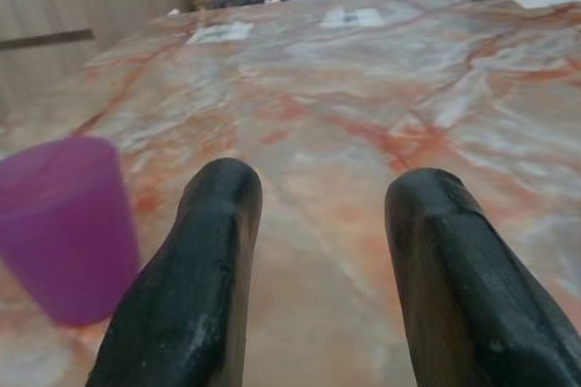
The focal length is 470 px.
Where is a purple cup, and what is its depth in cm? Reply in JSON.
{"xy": [51, 224], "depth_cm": 20.6}
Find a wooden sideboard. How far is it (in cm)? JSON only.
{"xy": [30, 2], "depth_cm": 98.6}
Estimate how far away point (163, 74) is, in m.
0.620
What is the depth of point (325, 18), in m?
0.766
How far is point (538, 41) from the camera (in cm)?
52.9
